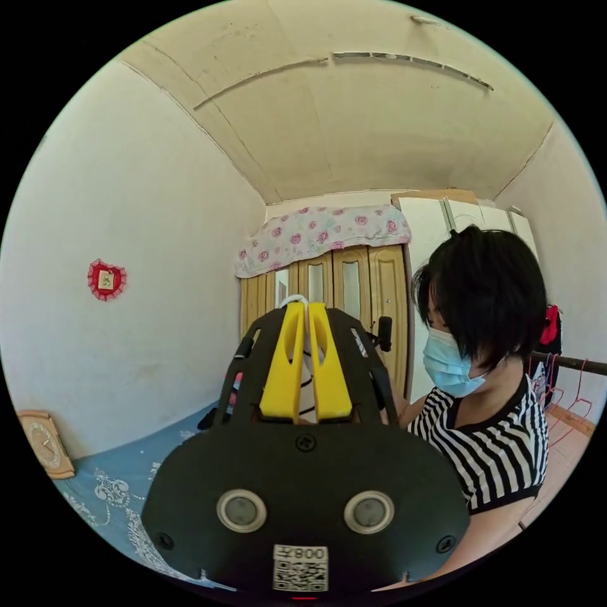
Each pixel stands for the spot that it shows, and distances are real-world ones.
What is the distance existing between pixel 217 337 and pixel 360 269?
1.88m

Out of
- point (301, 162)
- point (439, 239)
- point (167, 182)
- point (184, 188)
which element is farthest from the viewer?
point (301, 162)

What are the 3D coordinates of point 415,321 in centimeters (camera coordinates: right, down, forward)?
(122.7, 12.1, 176.3)

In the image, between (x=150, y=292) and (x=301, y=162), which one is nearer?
(x=150, y=292)

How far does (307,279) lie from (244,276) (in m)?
0.86

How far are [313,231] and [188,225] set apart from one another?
4.704ft

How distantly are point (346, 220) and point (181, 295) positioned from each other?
1939mm

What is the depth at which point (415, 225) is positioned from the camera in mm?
1780

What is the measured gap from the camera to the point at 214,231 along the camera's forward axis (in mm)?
1859

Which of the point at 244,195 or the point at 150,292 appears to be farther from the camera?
the point at 244,195

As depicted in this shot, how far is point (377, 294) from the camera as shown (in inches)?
77.17

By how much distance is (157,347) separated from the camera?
1174 mm

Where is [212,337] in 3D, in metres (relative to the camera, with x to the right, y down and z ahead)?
(-1.068, 0.307, 1.874)

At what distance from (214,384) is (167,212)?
1877 mm

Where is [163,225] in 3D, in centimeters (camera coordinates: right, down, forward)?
(-126.8, -75.8, 117.1)

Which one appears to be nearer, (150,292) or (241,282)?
(150,292)

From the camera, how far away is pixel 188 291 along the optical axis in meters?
1.54

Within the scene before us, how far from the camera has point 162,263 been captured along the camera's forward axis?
1226 mm

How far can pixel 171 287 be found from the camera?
4.379 feet

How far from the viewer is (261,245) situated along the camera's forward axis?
225.2 centimetres

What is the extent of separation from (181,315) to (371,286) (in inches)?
80.57

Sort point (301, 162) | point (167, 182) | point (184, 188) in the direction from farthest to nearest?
point (301, 162) > point (184, 188) > point (167, 182)

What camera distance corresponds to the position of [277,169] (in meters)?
2.18
